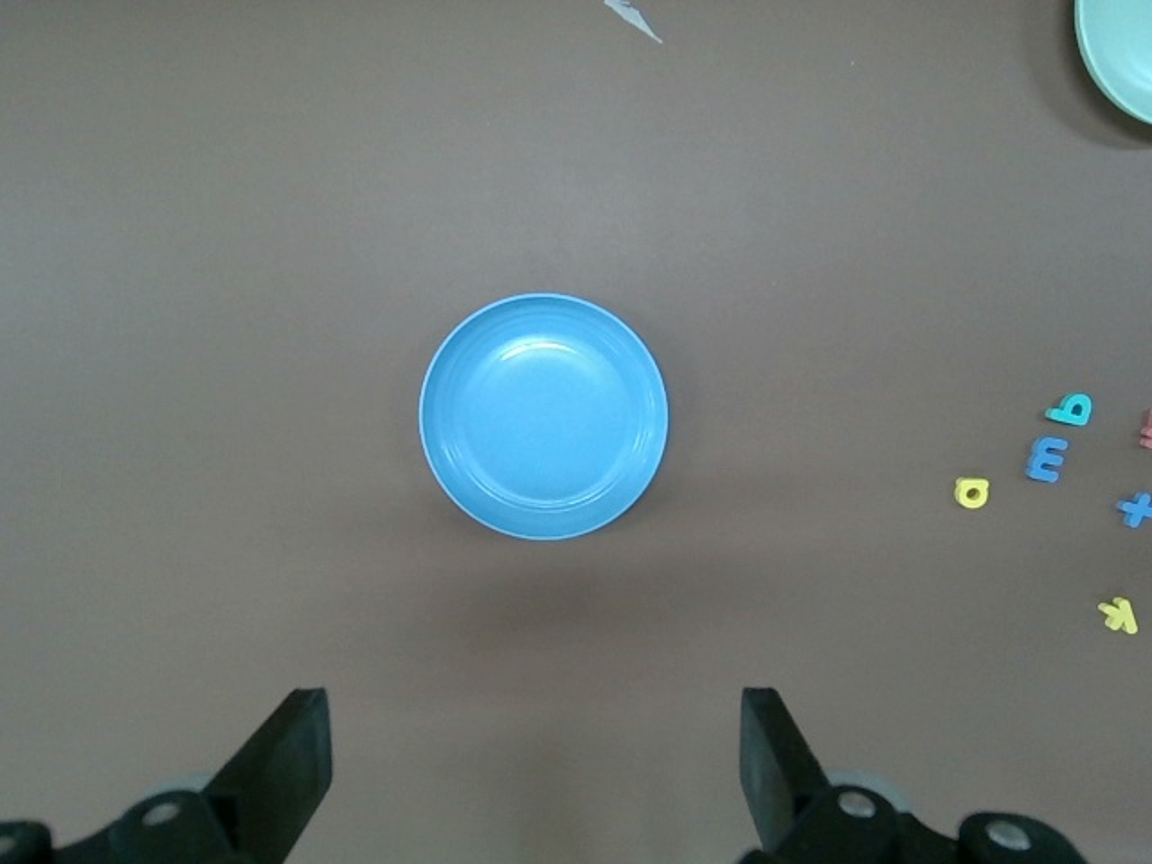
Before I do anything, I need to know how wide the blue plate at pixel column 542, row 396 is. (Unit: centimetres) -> ~19.6 cm
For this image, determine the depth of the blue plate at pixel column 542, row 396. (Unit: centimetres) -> ~57.0 cm
